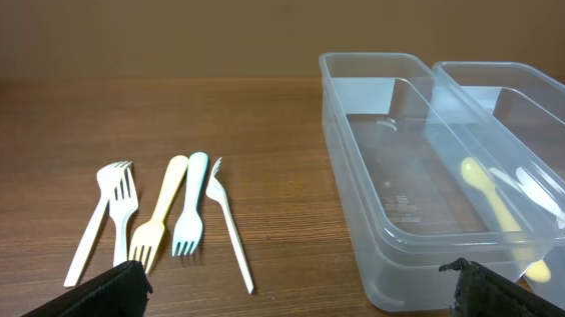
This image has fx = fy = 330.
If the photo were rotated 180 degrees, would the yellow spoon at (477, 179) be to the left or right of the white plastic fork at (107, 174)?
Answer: left
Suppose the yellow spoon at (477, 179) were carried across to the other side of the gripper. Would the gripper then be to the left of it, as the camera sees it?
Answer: no
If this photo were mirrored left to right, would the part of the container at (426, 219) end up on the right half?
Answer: no
